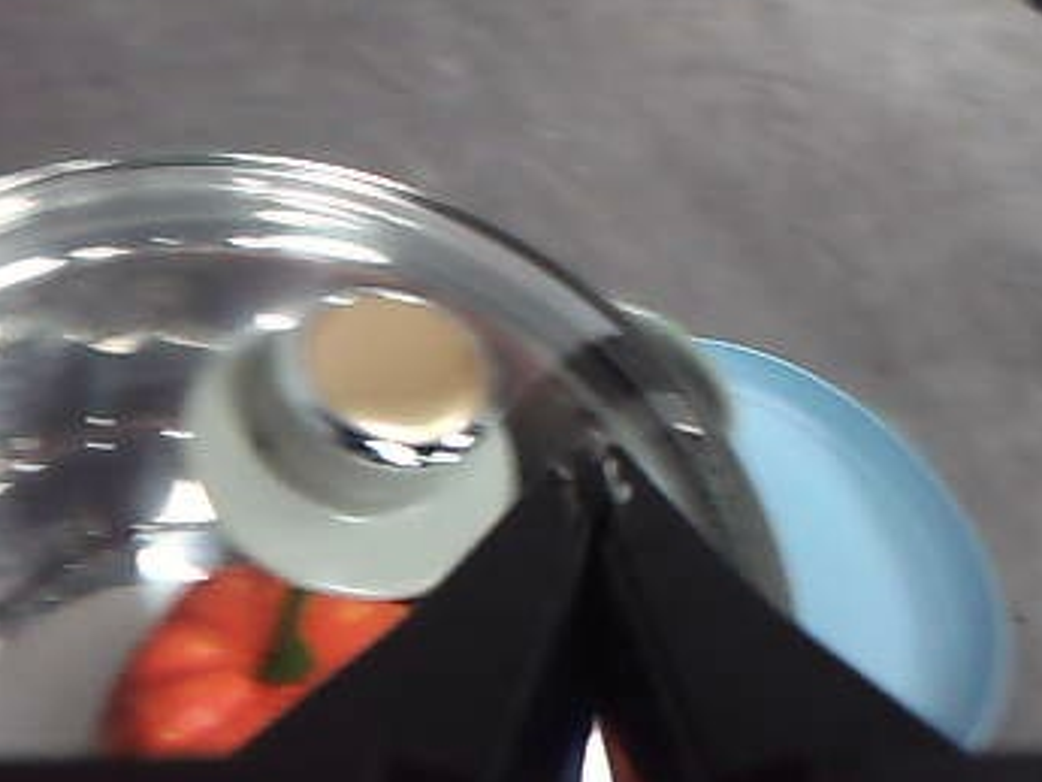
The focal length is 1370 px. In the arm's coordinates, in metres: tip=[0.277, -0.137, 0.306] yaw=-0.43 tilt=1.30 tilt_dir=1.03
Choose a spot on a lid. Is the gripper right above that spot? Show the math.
Lid: pixel (104, 381)
Going straight down, the gripper lands: below the picture
Error right in the picture ≈ -0.067 m
Error up in the picture ≈ 0.178 m
Picture right, in the arm's axes = (cos(yaw), sin(yaw)) = (cos(-0.43), sin(-0.43)) = (0.909, -0.417)
Picture up, in the arm's axes = (-sin(yaw), cos(yaw)) = (0.417, 0.909)
Move = error right × picture right + error up × picture up = -0.067 × (0.909, -0.417) + 0.178 × (0.417, 0.909) = (0.013, 0.190) m
Target = tip + move = (0.277, -0.137) + (0.013, 0.190) = (0.290, 0.053) m
Distance to move = √(0.013² + 0.190²) = 0.190 m
Lined up (within 0.02 m)? 0.190 ≥ 0.02, so no
